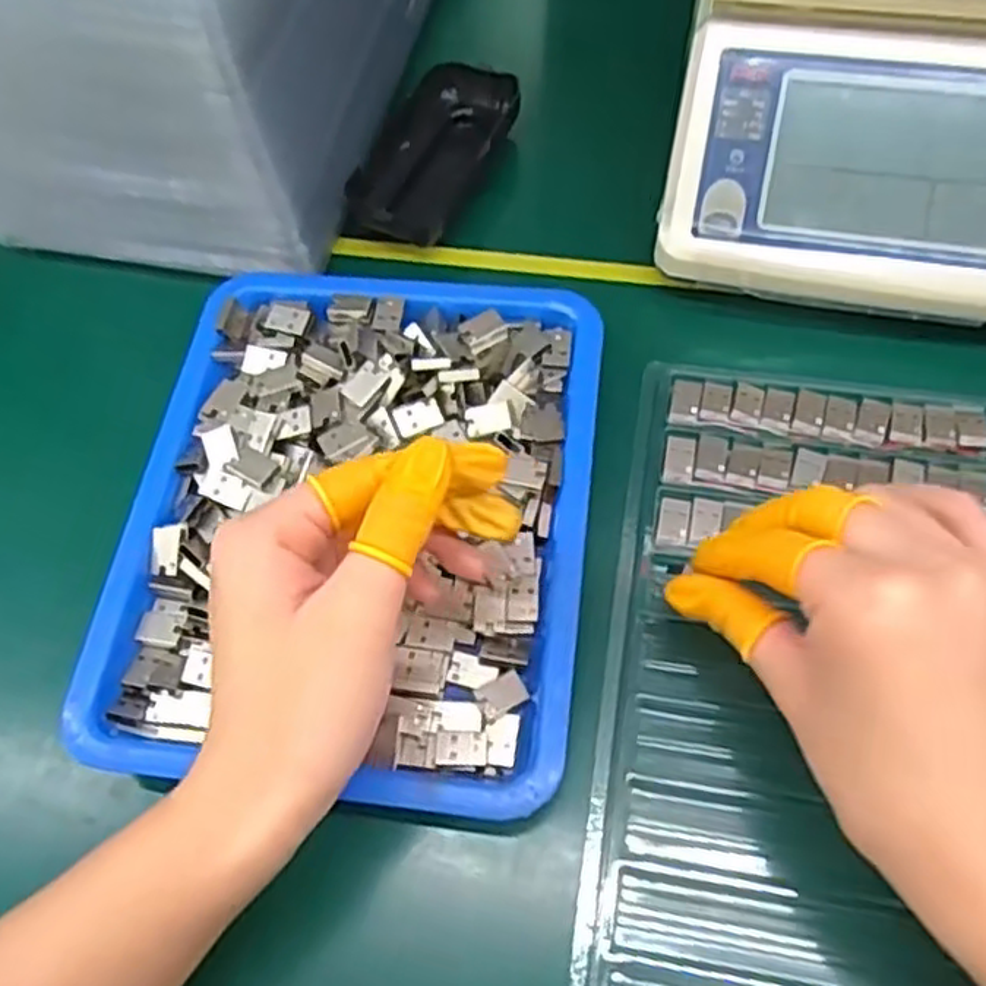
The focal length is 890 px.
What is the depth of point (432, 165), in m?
0.43
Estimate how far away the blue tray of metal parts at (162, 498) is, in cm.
34.6
